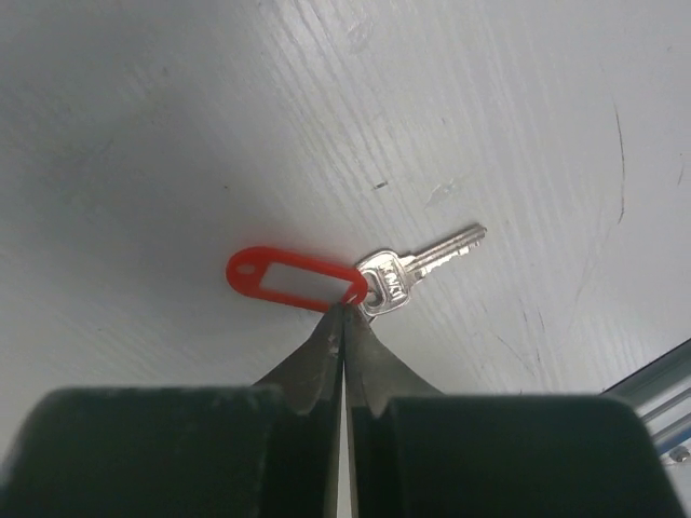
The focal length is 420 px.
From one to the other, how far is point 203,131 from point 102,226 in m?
0.040

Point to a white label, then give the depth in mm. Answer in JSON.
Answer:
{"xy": [294, 281], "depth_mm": 142}

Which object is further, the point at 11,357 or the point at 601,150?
the point at 601,150

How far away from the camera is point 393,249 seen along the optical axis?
0.147 meters

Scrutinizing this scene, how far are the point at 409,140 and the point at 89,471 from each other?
119 mm

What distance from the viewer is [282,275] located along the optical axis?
14.0 cm

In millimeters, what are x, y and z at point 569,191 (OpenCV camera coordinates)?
(83, -27, 155)

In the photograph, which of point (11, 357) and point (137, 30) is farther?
point (11, 357)

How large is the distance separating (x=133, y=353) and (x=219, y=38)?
0.332 feet

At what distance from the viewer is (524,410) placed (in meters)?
0.033

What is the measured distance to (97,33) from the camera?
0.097 metres

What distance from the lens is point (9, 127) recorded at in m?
0.101

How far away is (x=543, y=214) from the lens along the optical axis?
0.515 ft

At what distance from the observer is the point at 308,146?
12.2cm

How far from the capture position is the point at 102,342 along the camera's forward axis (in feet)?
0.442

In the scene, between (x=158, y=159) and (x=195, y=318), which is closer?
(x=158, y=159)

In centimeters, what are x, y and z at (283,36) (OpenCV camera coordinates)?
(-1.6, -5.8, 10.7)

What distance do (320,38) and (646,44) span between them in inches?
4.22
